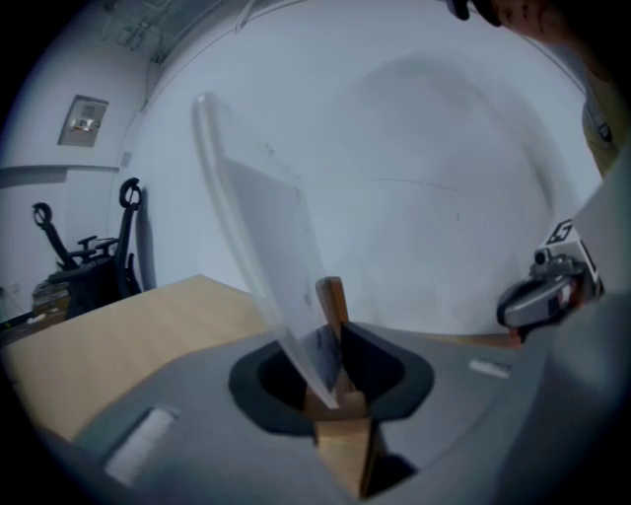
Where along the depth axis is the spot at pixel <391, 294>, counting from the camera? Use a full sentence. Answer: Looking through the camera, the spot at pixel <391, 294> is about 0.274 m away.
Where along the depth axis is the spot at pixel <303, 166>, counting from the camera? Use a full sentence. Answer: Looking through the camera, the spot at pixel <303, 166> is about 0.283 m away.
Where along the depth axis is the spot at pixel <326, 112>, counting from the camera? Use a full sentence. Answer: Looking through the camera, the spot at pixel <326, 112> is about 0.250 m away.
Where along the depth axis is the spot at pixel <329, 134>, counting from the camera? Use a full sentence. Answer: Looking through the camera, the spot at pixel <329, 134> is about 0.257 m away.
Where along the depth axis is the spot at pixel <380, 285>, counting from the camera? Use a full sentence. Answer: Looking through the camera, the spot at pixel <380, 285> is about 0.277 m away.
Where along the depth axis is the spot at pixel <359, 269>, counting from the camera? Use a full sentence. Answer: Looking through the camera, the spot at pixel <359, 269> is about 0.284 m away.
